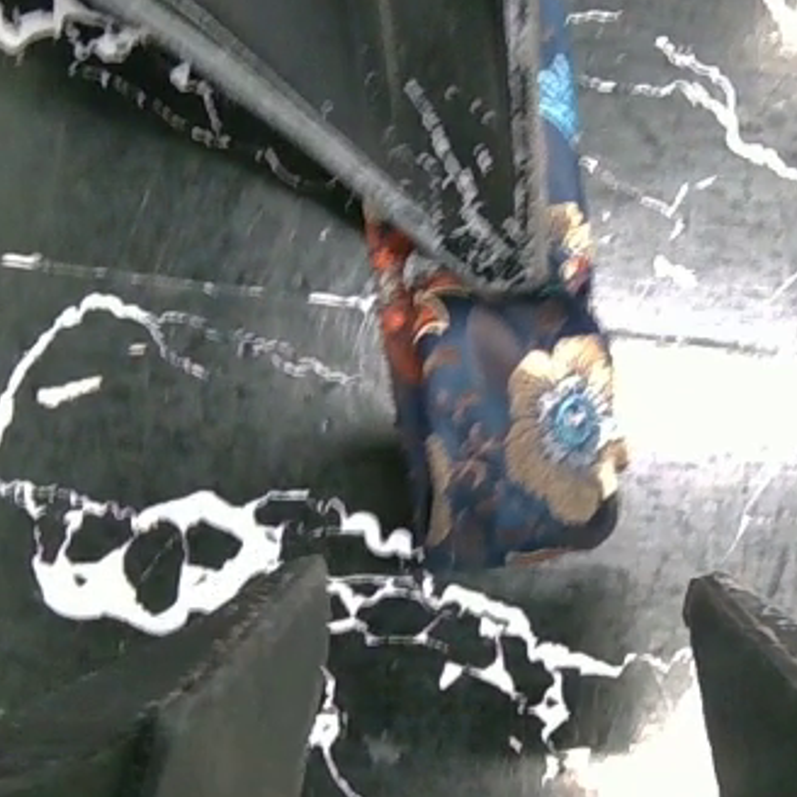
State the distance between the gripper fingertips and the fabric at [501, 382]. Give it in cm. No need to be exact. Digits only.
3
